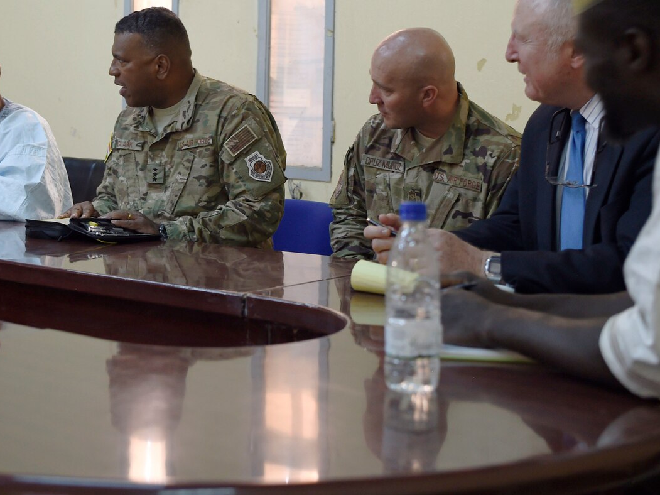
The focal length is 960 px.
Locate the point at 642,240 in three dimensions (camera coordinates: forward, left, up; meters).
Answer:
(1.13, -0.36, 0.01)

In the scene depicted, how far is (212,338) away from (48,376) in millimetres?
724

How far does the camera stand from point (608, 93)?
1312 mm

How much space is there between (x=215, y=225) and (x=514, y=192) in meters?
1.02

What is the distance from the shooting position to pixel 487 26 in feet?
12.8

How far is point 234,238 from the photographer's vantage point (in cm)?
312

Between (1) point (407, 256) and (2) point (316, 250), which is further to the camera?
(2) point (316, 250)

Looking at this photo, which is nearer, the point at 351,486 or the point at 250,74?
the point at 351,486

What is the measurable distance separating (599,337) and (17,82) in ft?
15.6

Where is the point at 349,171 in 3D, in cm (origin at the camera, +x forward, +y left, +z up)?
(311, -6, 25)

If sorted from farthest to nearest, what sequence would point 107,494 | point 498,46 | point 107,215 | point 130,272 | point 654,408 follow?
point 498,46 → point 107,215 → point 130,272 → point 654,408 → point 107,494

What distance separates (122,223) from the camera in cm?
284

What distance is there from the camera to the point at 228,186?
3.24m

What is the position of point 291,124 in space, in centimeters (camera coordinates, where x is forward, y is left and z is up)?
(450, 18, 58)

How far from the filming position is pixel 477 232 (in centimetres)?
255

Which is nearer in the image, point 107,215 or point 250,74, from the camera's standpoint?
point 107,215

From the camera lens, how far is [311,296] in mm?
1901

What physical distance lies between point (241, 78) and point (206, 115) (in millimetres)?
1336

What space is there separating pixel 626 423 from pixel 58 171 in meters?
3.00

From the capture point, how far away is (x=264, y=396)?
119cm

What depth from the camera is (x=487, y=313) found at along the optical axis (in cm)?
139

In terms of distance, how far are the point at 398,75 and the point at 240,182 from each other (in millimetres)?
704

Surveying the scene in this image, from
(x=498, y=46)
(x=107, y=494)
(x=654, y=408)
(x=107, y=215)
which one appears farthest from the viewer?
(x=498, y=46)
